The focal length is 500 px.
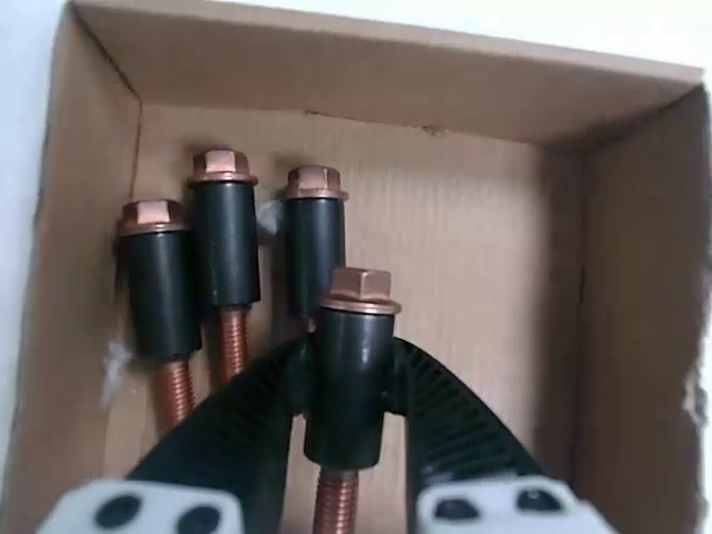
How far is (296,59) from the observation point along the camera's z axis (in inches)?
5.06

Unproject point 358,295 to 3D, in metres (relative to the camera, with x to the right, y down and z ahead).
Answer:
(0.002, 0.008, 0.119)

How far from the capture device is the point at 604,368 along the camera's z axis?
15.3cm

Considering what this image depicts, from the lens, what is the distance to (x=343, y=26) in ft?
0.38

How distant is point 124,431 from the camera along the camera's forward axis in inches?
5.95

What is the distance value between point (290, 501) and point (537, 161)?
13.4 centimetres

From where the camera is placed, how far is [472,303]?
162mm

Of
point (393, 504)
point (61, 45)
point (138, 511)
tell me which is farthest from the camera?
point (393, 504)

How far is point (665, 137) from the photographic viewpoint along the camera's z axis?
138 mm

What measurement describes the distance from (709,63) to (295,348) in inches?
6.77

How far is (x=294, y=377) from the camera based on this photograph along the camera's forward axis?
114mm

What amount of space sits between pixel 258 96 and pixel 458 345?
0.10m

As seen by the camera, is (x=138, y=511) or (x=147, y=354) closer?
(x=138, y=511)

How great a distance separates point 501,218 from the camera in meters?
0.17

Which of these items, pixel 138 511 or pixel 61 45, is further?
pixel 61 45

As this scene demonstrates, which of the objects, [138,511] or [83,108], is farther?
[83,108]

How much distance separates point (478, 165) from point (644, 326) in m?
0.07

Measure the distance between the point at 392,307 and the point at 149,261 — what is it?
68 millimetres

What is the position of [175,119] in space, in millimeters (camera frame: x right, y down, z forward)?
(-54, -44, 157)

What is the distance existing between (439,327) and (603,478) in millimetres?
63

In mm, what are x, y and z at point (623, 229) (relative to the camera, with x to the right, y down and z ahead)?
(81, -9, 151)

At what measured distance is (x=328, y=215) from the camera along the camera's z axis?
0.483 ft

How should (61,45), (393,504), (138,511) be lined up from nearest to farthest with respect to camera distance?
(138,511), (61,45), (393,504)
